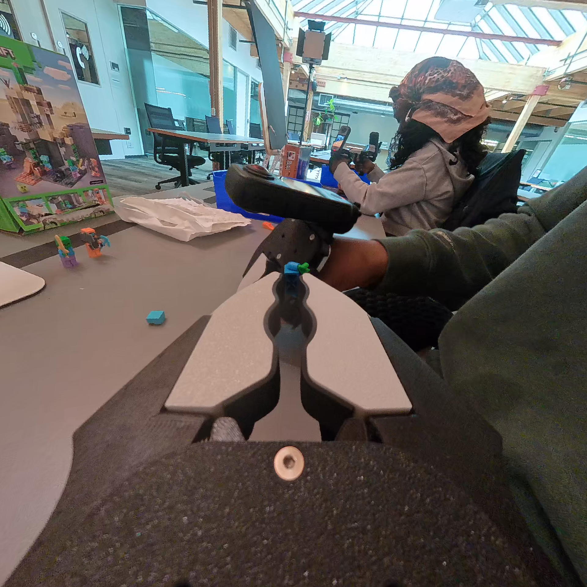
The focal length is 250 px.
| camera-nearest of the spot at pixel (x=123, y=89) and the blue torso seen at (x=290, y=280) | the blue torso seen at (x=290, y=280) |
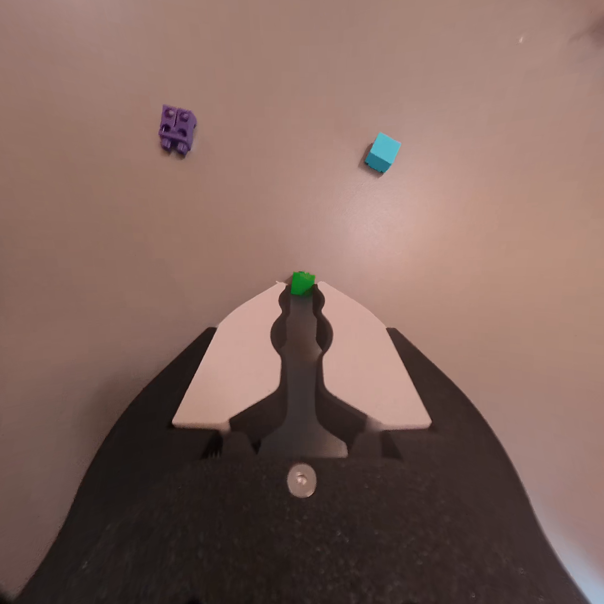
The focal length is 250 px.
| camera-nearest of the teal cube seen at (x=381, y=152) and the spot at pixel (x=77, y=532) | the spot at pixel (x=77, y=532) |
